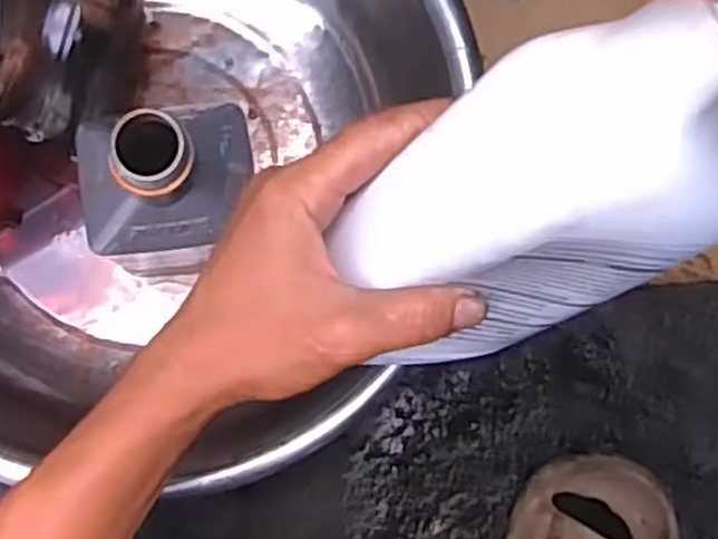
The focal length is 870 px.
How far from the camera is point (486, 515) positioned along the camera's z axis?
64.2cm

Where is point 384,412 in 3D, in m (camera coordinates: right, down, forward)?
(0.016, 0.104, 0.638)

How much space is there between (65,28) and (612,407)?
461mm

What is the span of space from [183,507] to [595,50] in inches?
18.13

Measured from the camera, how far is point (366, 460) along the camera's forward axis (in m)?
0.63

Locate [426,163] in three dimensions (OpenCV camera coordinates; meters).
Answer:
(0.022, -0.037, 0.318)

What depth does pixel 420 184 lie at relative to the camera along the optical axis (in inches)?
12.61

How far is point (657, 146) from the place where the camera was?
26.2 cm

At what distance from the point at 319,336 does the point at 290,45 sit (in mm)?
368

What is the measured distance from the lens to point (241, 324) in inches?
12.91

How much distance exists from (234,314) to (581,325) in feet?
1.27

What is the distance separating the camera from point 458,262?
0.31 m

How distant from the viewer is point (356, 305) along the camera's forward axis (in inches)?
12.94

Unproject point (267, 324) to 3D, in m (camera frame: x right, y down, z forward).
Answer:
(-0.035, 0.021, 0.325)

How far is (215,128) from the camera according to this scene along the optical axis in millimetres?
477

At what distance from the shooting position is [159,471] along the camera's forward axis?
34.1 centimetres
